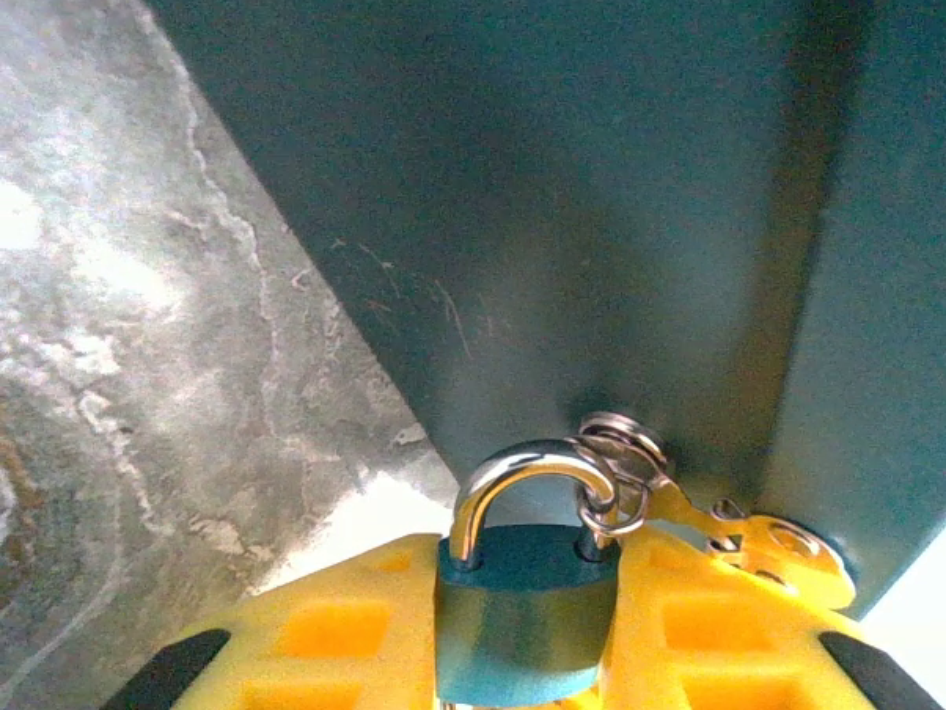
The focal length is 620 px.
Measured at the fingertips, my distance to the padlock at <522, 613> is 2cm.
